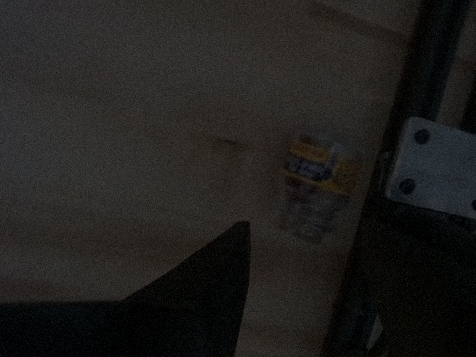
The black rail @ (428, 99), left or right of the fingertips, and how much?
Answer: Right 3.2 inches
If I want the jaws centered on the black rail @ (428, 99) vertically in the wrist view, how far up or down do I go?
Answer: Up 1.3 inches
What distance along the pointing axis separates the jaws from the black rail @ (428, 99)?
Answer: 4.0 inches
